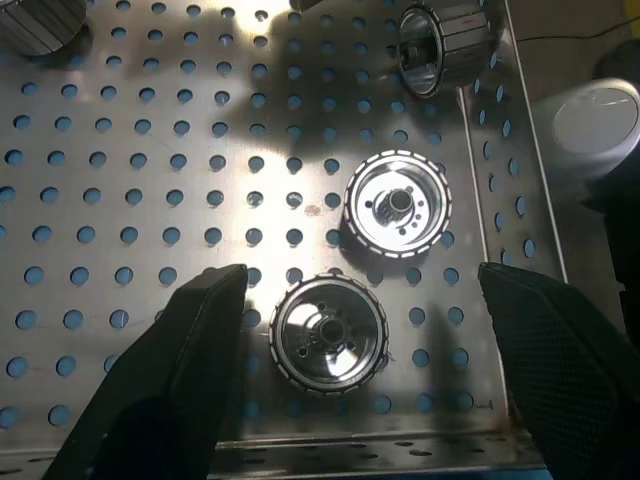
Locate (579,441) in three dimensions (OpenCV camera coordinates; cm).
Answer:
(4.3, 3.4, 6.5)

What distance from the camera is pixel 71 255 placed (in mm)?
139

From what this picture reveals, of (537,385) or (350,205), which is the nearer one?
(537,385)

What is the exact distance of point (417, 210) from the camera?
13.9 cm

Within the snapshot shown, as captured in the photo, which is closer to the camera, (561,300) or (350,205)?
(561,300)

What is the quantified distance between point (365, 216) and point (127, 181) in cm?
9.0

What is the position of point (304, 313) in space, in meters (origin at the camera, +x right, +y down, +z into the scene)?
(-0.006, 0.024, 0.132)

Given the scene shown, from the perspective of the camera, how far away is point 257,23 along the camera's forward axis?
0.17 meters

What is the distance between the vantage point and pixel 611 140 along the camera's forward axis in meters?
0.30

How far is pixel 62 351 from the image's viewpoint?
130mm

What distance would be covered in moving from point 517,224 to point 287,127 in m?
0.10

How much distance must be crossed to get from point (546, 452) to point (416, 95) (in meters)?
0.14

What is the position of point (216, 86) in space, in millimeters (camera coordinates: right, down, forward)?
(-44, -64, 163)

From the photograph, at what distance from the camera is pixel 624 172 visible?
0.31 m

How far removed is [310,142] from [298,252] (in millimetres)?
47

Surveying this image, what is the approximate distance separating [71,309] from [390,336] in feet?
0.36

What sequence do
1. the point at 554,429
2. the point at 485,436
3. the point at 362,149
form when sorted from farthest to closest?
the point at 362,149, the point at 485,436, the point at 554,429

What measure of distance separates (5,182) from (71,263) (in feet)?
0.14

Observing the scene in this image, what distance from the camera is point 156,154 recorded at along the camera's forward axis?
15.2 cm

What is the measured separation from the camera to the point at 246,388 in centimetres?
13.1

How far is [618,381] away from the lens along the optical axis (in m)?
0.06

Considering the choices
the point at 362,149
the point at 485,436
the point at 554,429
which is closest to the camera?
the point at 554,429
